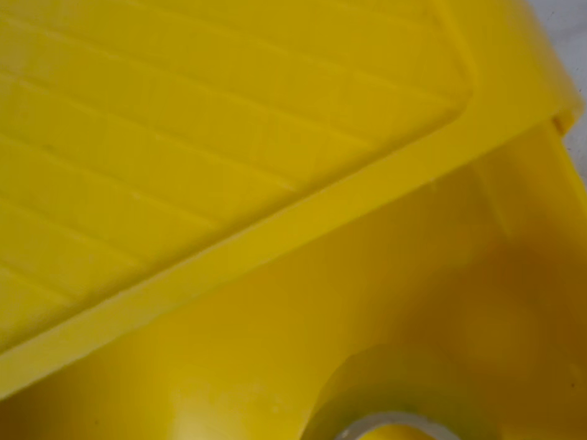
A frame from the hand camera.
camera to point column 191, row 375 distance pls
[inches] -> About 5.8 inches
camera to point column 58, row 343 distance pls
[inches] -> About 3.1 inches
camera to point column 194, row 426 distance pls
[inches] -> About 5.7 inches
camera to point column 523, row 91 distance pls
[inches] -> About 2.2 inches
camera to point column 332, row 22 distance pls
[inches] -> About 2.8 inches
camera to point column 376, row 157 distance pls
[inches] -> About 2.6 inches
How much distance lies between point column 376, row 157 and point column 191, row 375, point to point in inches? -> About 4.2 inches
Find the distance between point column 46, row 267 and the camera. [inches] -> About 3.4 inches
